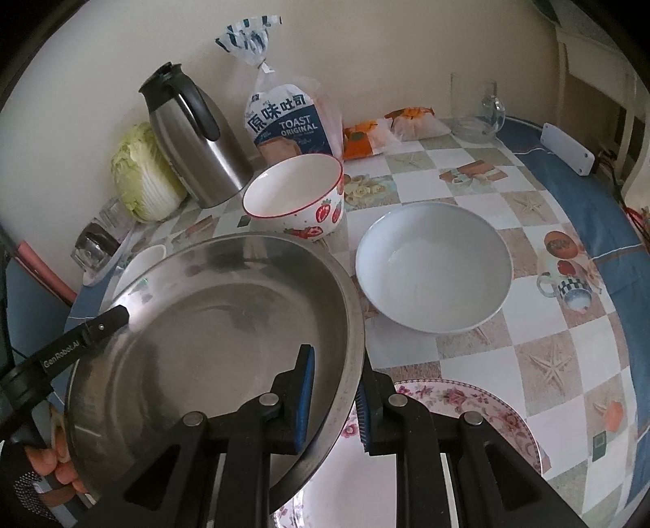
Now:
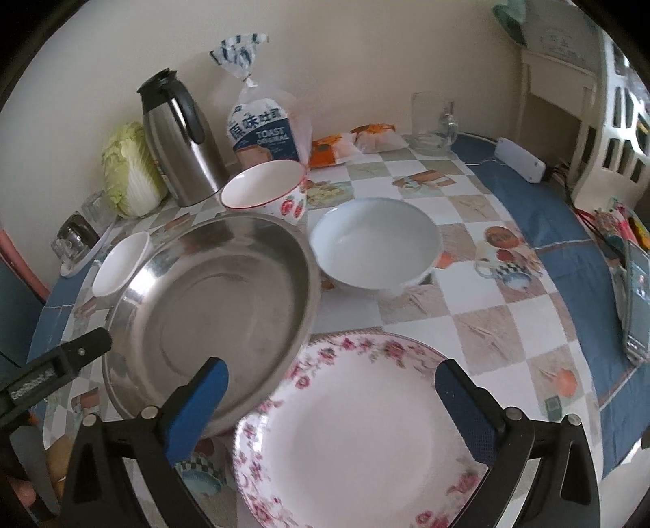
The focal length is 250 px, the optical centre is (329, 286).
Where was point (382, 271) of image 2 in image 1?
[441, 295]
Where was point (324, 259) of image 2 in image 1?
[372, 284]
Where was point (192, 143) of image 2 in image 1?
[207, 140]
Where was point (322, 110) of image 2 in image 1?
[350, 94]
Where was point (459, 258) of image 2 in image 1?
[520, 272]
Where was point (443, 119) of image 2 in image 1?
[487, 102]
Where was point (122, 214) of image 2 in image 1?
[140, 219]
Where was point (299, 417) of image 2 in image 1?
[344, 466]
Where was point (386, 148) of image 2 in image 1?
[426, 135]
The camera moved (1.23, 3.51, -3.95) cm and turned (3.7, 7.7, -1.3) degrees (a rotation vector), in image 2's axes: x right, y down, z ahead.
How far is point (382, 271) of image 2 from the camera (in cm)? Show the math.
In image 1: (441, 295)
Lens distortion: too large to triangulate
Depth ≈ 23.2 cm
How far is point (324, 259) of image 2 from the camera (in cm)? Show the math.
In image 1: (372, 284)
Lens distortion: small
With the camera's turn undone = (372, 284) rotated by (-3.7, -7.7, 1.3) degrees = (338, 301)
Disparity in y = 301 - 259 = 42 px
Pixels from centre = 301 - 286 = 15 px
Depth = (focal length · move down - pixels from centre · move ahead) / disparity = (250 · 3.51 - 15 · (-3.95)) / 42 = (877.5 - (-59.25)) / 42 = 936.75 / 42 = 22.3 cm
